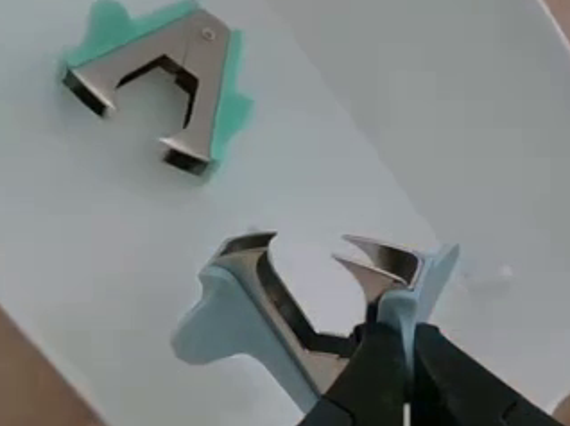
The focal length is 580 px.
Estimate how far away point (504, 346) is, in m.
0.208
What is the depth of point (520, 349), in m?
0.201
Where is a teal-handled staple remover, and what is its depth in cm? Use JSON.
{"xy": [176, 38], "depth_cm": 16.0}
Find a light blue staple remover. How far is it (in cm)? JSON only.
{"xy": [248, 321], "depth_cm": 12.7}
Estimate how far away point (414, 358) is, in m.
0.091
